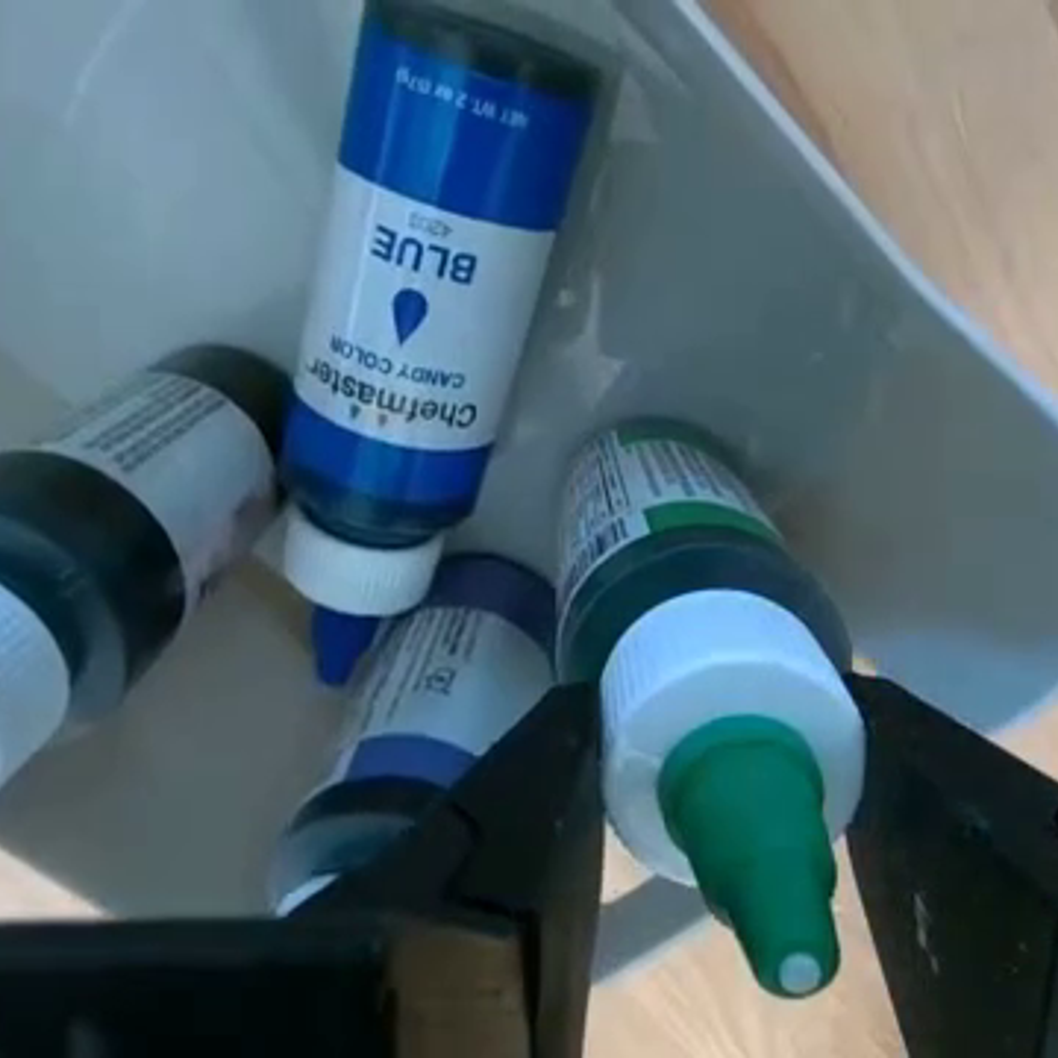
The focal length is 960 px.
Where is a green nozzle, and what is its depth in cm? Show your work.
Pixel: (739, 783)
Opposite edges: (703, 726), (836, 968)
Size in pixels = sqrt((836 - 703)^2 + (968 - 726)^2) = 276 px
Real size: about 2.3 cm
Depth = focal length * real size / size in pixels = 960 * 2.3 / 276 = 8.0 cm
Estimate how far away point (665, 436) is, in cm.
16.0
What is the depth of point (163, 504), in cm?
13.1
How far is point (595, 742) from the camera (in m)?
0.090
